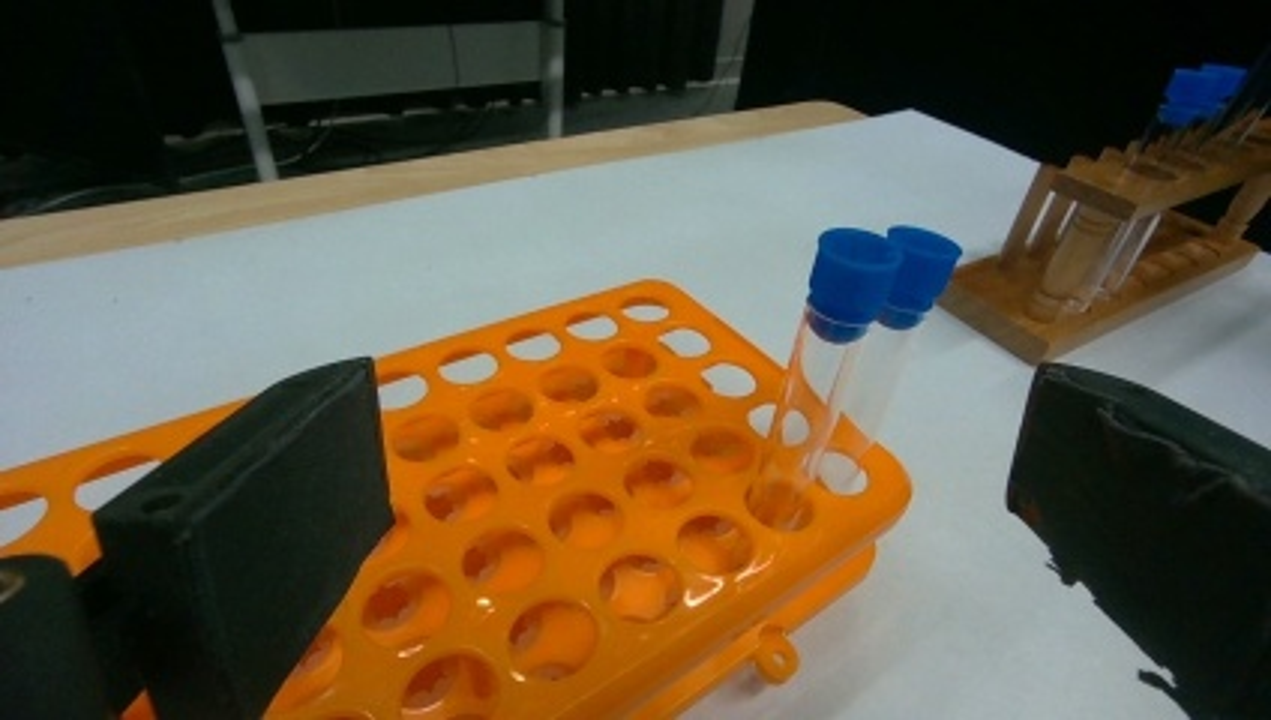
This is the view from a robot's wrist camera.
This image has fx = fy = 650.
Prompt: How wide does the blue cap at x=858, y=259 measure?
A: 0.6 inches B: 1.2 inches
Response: A: 0.6 inches

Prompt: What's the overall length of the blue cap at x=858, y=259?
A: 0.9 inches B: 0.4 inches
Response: A: 0.9 inches

